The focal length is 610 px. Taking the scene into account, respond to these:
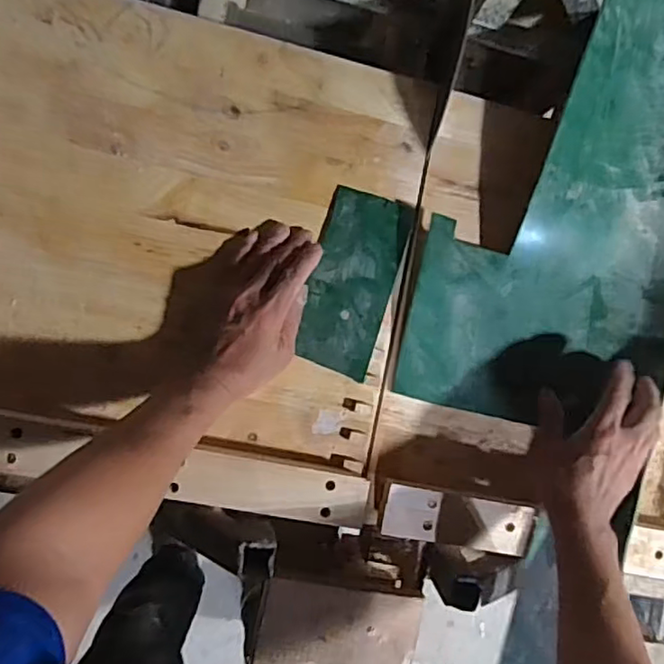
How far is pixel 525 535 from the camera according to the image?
595 millimetres

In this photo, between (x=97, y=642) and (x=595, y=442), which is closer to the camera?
(x=595, y=442)

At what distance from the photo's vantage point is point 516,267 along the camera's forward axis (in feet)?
2.049

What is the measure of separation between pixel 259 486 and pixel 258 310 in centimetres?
16.5

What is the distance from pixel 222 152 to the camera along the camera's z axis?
2.007 ft

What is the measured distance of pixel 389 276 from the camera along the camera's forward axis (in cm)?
62.1

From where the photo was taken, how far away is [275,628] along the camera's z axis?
56.6 centimetres

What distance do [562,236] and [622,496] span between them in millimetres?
266

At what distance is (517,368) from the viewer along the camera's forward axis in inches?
25.05

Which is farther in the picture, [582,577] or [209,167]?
[209,167]

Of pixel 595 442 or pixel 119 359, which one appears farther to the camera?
pixel 119 359

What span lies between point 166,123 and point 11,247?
18.5 cm

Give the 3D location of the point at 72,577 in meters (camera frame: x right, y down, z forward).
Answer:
(-0.148, 0.143, 0.351)

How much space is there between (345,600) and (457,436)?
0.201 meters

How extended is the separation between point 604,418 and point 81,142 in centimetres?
55.2

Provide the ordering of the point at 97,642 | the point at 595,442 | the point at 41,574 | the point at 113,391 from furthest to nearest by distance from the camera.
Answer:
1. the point at 97,642
2. the point at 113,391
3. the point at 595,442
4. the point at 41,574

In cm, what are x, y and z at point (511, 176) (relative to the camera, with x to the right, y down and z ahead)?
(19.2, -16.3, 64.8)

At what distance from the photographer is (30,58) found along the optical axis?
585 millimetres

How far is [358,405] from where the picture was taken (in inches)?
24.34

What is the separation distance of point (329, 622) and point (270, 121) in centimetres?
49.3

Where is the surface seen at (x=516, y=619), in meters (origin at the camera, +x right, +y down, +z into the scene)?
(0.183, 0.286, 0.583)

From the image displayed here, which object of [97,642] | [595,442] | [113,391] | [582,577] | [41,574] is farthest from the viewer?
[97,642]

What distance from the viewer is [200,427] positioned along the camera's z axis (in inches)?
20.52
